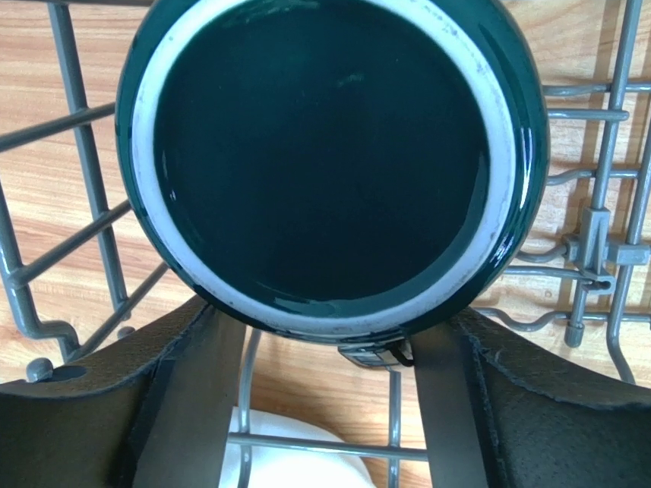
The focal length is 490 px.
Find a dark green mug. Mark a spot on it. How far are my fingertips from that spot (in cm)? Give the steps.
Where the fingertips would meet: pixel (328, 282), depth ≈ 14.9 cm
Dark green mug: pixel (329, 146), depth ≈ 8.4 cm
Ahead = object depth − fingertip depth = 8.4 − 14.9 = -6.5 cm
Right of the fingertips ≈ 0.1 cm
Down from the fingertips ≈ -3.1 cm
Distance = √(ahead² + right² + down²) = √((-6.5)² + 0.1² + (-3.1)²) = 7.2 cm
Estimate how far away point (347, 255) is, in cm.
8.9
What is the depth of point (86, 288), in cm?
21.9
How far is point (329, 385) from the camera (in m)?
0.222
